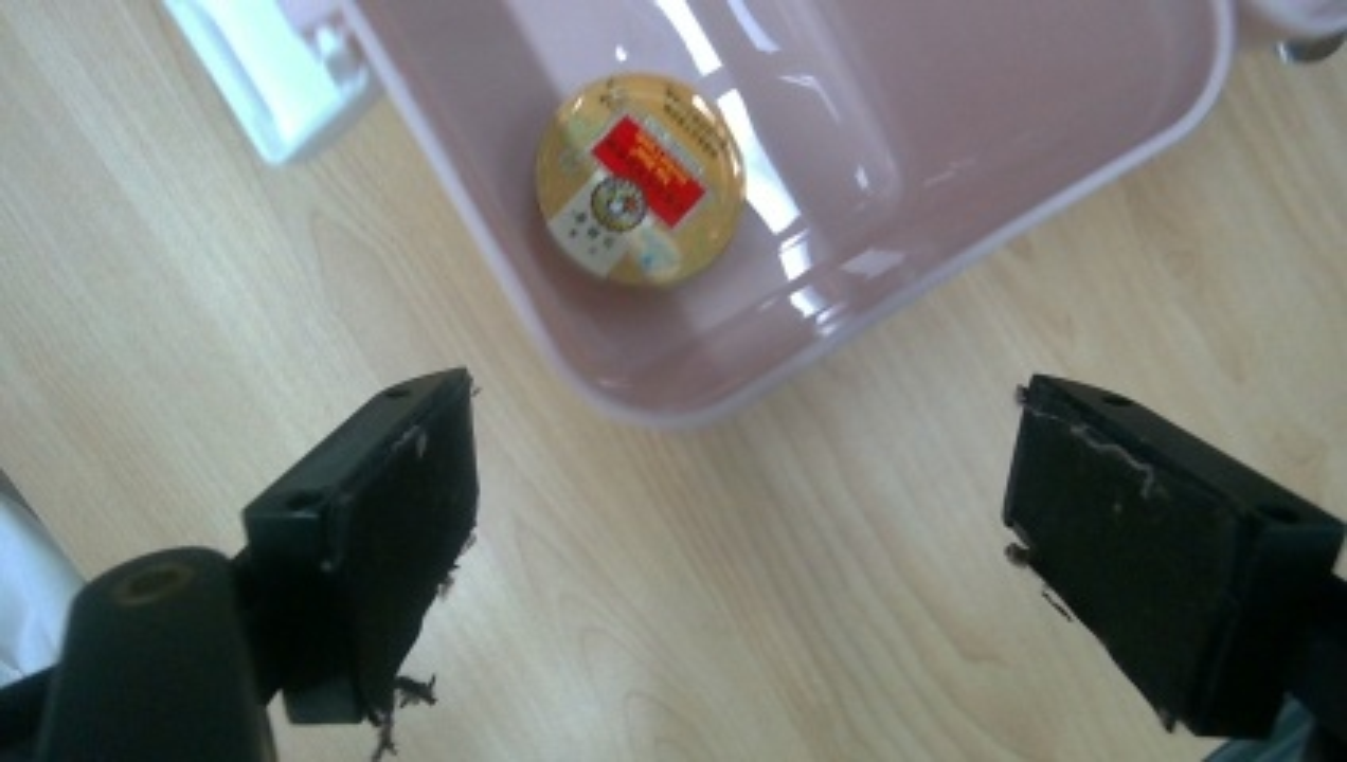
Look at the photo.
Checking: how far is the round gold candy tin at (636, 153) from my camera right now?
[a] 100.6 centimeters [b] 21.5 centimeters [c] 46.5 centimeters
b

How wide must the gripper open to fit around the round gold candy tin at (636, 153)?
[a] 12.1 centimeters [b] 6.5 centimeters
b

